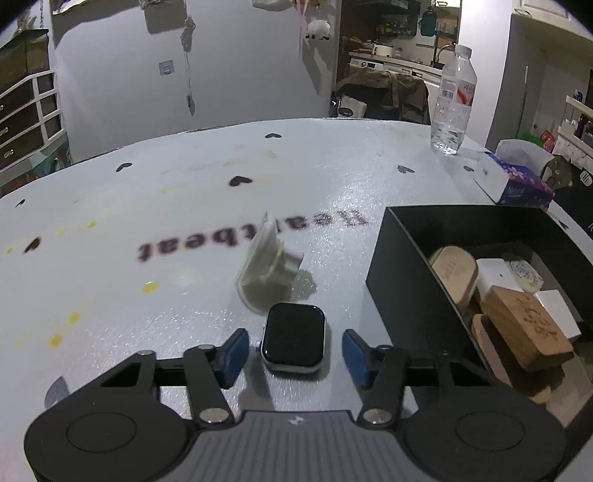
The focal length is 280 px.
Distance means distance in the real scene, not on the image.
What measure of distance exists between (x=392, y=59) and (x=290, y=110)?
1715mm

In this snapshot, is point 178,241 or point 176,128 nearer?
point 178,241

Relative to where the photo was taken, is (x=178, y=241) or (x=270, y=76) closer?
(x=178, y=241)

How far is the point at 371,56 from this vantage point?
2.033 m

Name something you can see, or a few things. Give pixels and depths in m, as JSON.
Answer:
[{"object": "black box", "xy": [404, 282], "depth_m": 0.148}, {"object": "white table", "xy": [185, 297], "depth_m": 0.191}, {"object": "translucent suction cup", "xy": [267, 267], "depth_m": 0.176}]

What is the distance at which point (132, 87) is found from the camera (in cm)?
73.0

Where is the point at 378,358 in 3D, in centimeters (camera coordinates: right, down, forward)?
(3.2, 3.5, 10.2)

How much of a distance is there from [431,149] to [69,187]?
0.643 m

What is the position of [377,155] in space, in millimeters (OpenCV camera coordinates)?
(125, -176, 386)

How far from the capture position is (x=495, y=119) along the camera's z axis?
3.794 ft

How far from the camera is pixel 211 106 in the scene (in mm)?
899

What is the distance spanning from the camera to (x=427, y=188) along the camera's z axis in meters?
0.323

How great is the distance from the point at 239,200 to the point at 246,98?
0.883m

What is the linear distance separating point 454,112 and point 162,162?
1.665 ft

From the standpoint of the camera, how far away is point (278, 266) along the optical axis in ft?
0.595

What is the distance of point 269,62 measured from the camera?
834mm

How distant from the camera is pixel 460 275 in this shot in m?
0.158

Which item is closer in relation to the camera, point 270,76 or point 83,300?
point 83,300
